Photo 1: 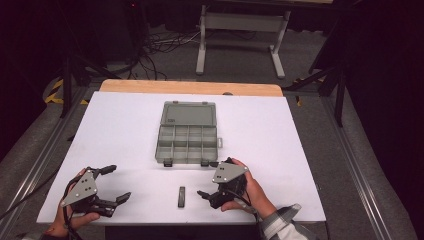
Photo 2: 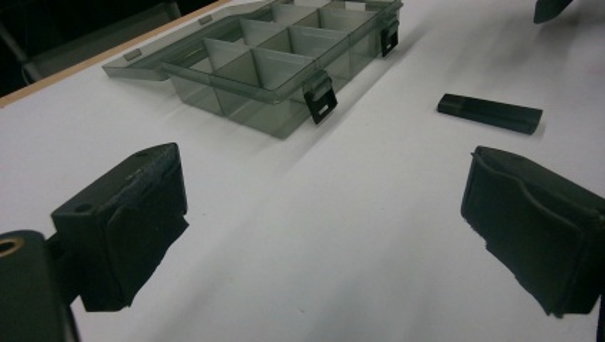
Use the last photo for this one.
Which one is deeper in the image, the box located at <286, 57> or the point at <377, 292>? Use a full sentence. Comparing the box located at <286, 57> and the point at <377, 292>, the more distant object is the box located at <286, 57>.
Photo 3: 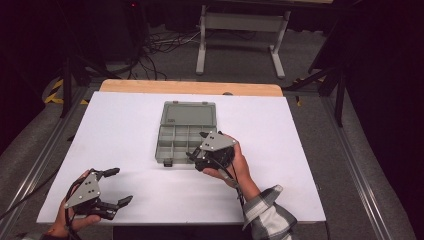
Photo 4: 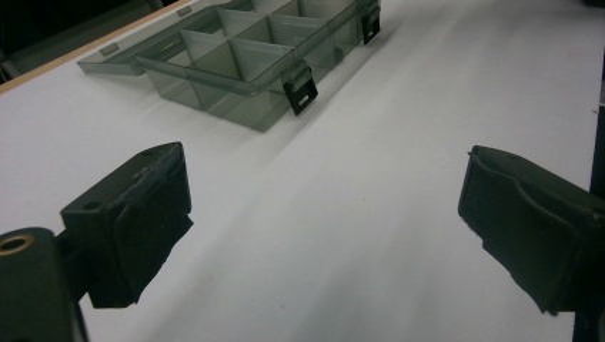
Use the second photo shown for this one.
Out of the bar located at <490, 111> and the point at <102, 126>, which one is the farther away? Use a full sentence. When the bar located at <490, 111> and the point at <102, 126> are compared by camera distance, the farther is the point at <102, 126>.
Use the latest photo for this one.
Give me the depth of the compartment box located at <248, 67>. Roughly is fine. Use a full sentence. The photo places the compartment box located at <248, 67> at a depth of 0.25 m.
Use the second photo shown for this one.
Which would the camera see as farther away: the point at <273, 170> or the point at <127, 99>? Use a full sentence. Comparing the point at <273, 170> with the point at <127, 99>, the object at greater depth is the point at <127, 99>.
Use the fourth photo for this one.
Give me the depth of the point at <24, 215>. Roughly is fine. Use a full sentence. Looking through the camera, the point at <24, 215> is about 0.20 m away.
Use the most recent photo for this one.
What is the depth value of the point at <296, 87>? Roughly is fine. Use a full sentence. The point at <296, 87> sits 0.21 m from the camera.
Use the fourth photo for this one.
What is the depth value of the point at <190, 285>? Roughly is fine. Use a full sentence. Seen from the camera, the point at <190, 285> lies at a depth of 0.15 m.
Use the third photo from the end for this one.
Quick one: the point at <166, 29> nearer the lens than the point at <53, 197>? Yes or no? No
